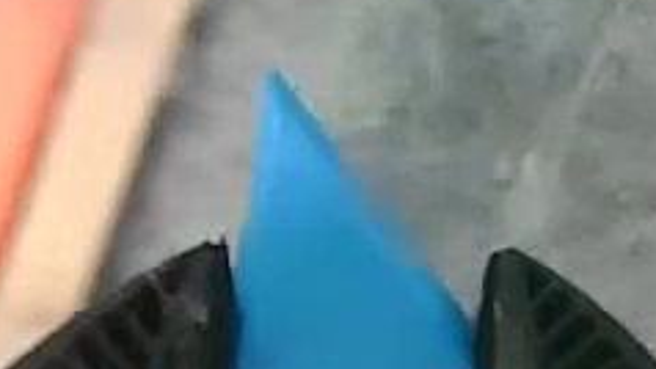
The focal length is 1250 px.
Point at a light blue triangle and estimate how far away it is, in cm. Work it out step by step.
Location: (318, 326)
Opposite edges: (235, 308), (469, 342)
Apparent size = √((469 - 235)² + (342 - 308)²) = 236 px
True size ≈ 2.3 cm
Distance from the camera = focal length · true size / apparent size = 1250 · 2.3 / 236 = 12.2 cm
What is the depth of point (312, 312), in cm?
12.1
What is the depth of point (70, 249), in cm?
13.9
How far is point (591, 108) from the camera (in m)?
0.147
